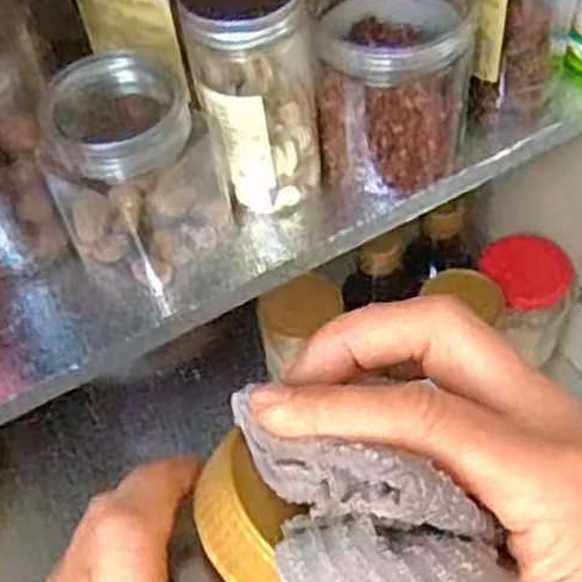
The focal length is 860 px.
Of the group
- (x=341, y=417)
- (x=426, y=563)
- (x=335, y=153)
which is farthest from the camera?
(x=335, y=153)

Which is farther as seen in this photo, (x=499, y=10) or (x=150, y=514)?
(x=499, y=10)

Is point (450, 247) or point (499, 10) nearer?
point (499, 10)

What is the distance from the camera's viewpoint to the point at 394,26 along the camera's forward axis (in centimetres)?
49.7

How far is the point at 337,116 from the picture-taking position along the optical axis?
480 mm

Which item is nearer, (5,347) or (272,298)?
(5,347)

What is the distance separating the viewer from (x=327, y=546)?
0.19 m

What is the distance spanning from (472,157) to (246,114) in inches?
6.46

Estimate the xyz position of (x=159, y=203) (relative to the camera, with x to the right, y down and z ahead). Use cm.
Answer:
(-7.2, -4.6, 49.0)

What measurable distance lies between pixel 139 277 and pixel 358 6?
191 mm

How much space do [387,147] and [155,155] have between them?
0.402 ft

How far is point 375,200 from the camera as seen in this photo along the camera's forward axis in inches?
19.33

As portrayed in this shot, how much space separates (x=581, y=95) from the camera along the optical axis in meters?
0.54

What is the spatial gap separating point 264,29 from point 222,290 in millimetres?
131

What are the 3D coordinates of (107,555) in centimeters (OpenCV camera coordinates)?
(-4.6, 6.7, 21.5)

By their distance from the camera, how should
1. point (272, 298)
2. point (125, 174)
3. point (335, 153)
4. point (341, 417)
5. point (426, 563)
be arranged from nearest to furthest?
point (426, 563)
point (341, 417)
point (125, 174)
point (335, 153)
point (272, 298)

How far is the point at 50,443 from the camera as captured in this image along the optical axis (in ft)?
2.42

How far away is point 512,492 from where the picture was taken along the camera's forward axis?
0.652 ft

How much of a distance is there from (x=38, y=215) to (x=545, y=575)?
1.140 feet

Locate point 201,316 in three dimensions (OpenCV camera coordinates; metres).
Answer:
(-0.047, 0.015, 0.459)

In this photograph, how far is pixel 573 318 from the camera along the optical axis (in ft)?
2.33

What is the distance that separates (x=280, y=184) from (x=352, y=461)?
29.2cm

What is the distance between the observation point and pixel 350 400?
0.21 metres
